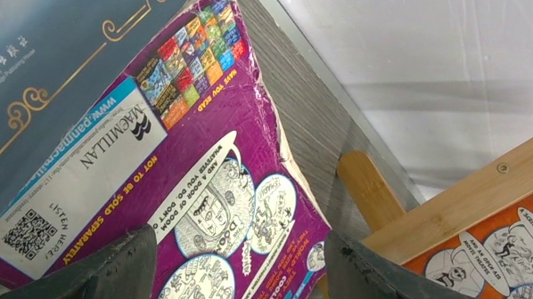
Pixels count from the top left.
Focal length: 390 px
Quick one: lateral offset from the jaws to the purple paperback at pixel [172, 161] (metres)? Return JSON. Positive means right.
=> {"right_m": -0.025}
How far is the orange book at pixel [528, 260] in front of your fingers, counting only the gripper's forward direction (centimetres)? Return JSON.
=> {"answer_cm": 4.5}
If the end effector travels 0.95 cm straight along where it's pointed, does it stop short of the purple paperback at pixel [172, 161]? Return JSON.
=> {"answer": true}
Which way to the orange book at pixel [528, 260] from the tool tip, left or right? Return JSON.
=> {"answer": "right"}
